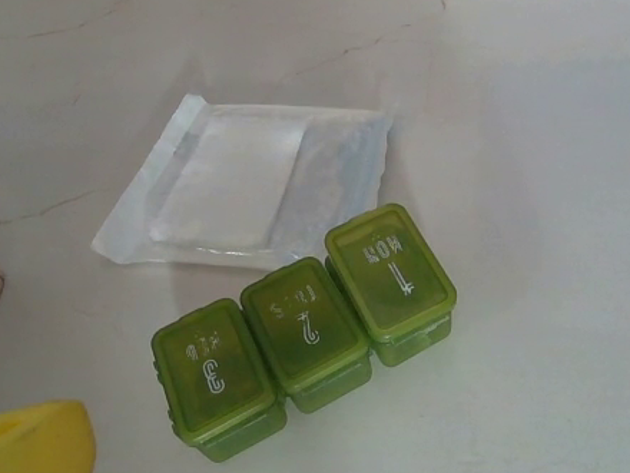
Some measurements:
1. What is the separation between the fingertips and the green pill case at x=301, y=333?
77 mm
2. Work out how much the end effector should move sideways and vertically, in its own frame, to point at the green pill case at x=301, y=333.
left: 20 mm / down: 31 mm
